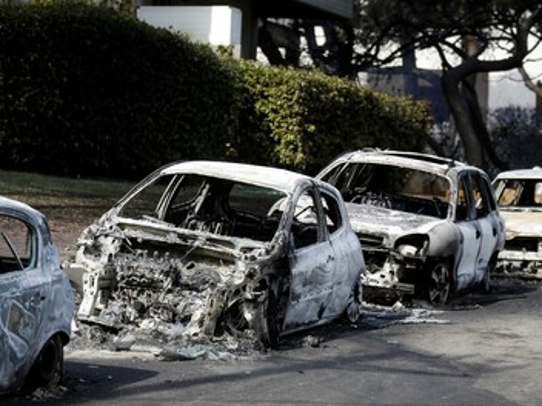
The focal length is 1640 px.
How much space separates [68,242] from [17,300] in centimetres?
921

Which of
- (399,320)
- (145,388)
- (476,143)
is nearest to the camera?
(145,388)

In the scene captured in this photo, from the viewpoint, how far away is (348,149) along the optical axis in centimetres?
3435

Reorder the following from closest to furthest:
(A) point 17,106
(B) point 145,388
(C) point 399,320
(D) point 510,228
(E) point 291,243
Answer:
(B) point 145,388, (E) point 291,243, (C) point 399,320, (D) point 510,228, (A) point 17,106

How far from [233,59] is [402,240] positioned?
1581 centimetres

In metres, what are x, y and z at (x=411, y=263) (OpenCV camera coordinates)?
(1.54, 0.66, 17.92)

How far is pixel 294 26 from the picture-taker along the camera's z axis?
46931 millimetres

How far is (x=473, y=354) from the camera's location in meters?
14.8

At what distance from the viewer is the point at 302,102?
1293 inches

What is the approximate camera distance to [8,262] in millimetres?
10850

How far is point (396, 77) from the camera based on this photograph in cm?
6375

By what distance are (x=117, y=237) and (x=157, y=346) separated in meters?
1.20

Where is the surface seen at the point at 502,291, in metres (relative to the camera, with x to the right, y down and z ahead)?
(2.94, 1.12, 20.83)

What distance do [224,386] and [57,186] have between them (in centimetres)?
1357

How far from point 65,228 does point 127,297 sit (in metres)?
7.22

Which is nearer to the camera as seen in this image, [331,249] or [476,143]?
[331,249]

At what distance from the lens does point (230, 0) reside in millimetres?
38083

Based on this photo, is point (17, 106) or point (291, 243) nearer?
point (291, 243)

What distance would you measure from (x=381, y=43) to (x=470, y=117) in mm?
4664

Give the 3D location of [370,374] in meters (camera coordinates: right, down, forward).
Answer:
(0.79, 1.37, 13.07)

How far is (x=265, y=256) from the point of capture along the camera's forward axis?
13.8 metres

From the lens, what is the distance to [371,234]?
700 inches

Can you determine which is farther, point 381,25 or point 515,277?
point 381,25
